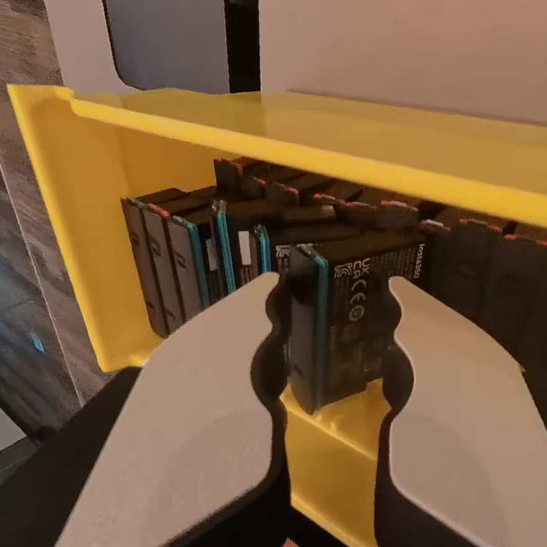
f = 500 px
Q1. For this image, determine the depth of pixel 180,407. Answer in a sentence.
A1. It's 8.5cm away.

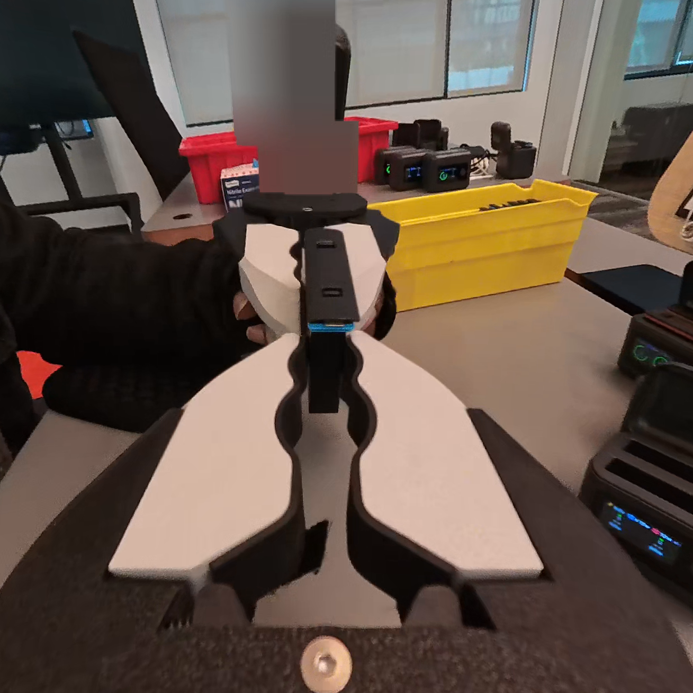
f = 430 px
Q2. For this image, determine the depth of pixel 234,473. Answer in a sentence.
A2. It's 7.7cm away.

